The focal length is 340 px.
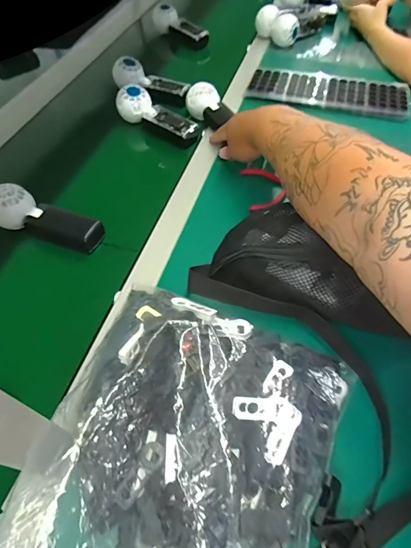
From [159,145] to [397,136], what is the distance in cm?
46.3

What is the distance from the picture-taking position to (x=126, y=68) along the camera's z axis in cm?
72.1

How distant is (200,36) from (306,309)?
81.5cm

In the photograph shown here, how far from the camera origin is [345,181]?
0.954ft

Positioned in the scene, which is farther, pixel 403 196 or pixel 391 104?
pixel 391 104

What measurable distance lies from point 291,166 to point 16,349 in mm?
419

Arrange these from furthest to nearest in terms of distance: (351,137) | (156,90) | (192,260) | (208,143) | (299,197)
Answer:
(156,90), (208,143), (192,260), (299,197), (351,137)

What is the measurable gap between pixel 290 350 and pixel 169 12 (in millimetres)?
946

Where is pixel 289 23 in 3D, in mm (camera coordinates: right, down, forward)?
(198, -589, 828)

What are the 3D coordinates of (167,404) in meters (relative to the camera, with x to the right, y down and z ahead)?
(-0.036, 0.124, 0.323)

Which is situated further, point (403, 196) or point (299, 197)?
point (299, 197)

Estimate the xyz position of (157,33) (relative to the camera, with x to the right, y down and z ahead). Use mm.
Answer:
(-126, -632, 924)

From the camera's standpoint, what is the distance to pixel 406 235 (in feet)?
0.785

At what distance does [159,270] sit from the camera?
1.522ft

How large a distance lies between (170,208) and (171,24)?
0.654m

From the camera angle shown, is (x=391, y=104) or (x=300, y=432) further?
(x=391, y=104)

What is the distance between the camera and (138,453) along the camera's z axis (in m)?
0.310

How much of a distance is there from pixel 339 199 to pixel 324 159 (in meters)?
0.041

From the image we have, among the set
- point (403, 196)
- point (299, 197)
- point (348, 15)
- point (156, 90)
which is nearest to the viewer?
point (403, 196)

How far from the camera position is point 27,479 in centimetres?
25.6

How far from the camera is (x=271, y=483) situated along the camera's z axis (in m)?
0.277

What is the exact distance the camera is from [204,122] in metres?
0.671

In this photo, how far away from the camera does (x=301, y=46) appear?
885 mm
